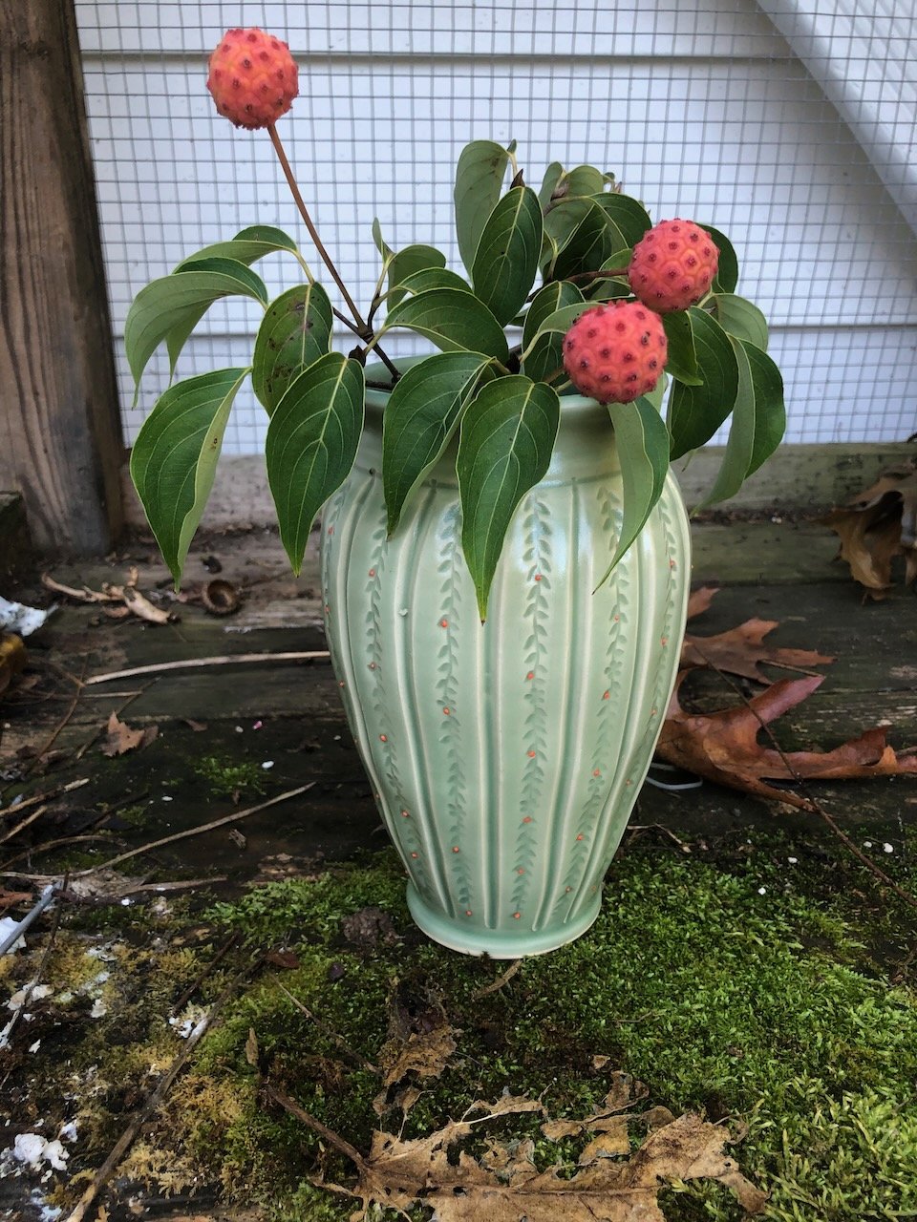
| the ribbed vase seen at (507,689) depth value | 0.386 m |
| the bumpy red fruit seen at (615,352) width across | 0.025 m |
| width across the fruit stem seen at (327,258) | 0.002 m |
